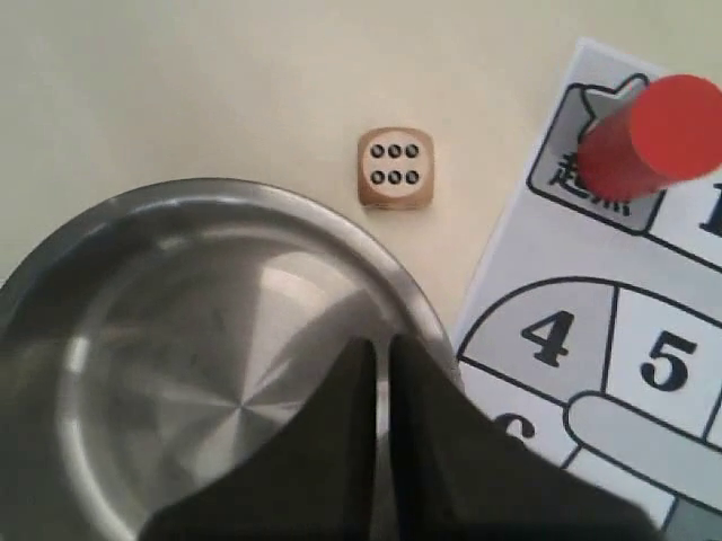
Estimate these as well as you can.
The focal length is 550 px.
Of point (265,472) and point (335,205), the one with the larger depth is point (335,205).
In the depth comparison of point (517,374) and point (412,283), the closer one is point (412,283).
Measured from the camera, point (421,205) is 23.7cm away.
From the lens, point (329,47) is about 24.3cm away.
